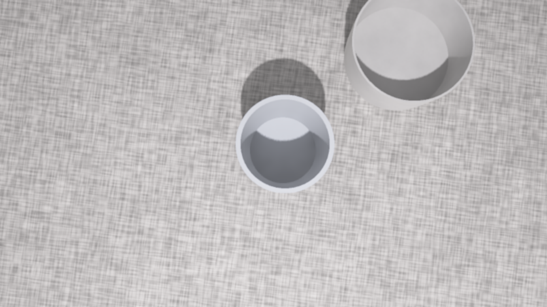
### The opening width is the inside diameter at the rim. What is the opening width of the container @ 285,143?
~0.07 meters

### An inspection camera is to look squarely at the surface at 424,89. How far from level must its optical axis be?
~90°

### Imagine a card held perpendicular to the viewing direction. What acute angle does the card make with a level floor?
~4°

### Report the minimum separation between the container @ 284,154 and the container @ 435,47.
~0.06 meters

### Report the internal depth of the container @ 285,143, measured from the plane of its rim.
~0.07 meters

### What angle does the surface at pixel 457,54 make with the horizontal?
~87°

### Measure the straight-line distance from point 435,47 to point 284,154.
~0.19 meters

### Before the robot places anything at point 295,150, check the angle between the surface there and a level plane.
~0°

